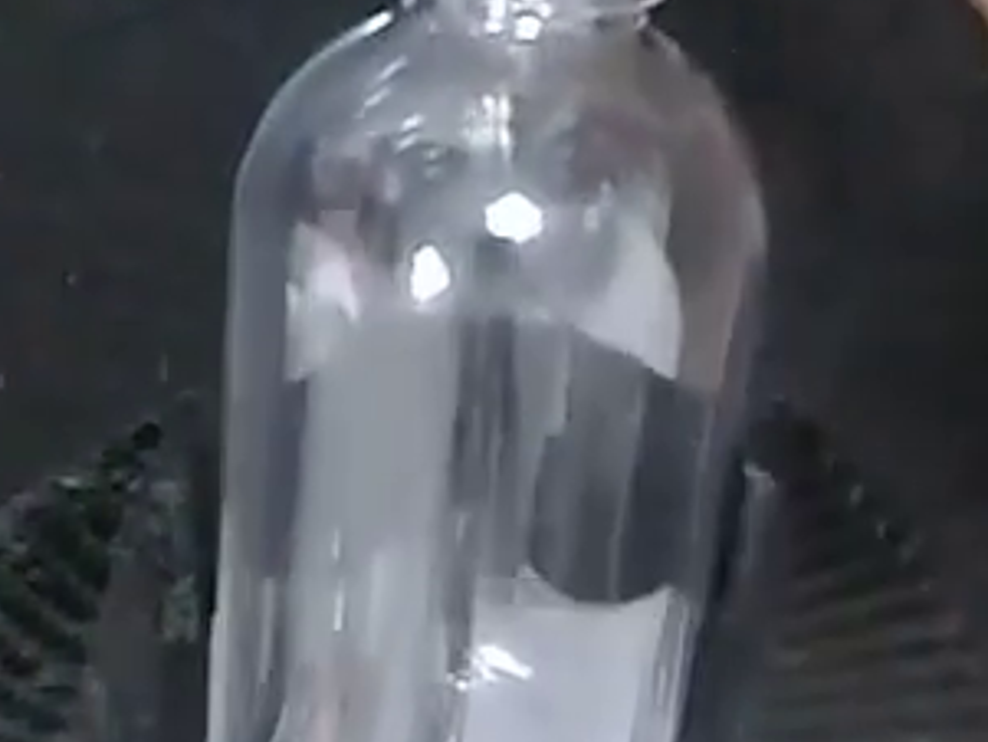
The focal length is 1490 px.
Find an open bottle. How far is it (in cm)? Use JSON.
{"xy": [484, 231], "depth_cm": 10.3}
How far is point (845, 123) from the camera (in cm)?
13.5
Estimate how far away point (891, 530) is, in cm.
11.2
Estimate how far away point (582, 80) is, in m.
0.10
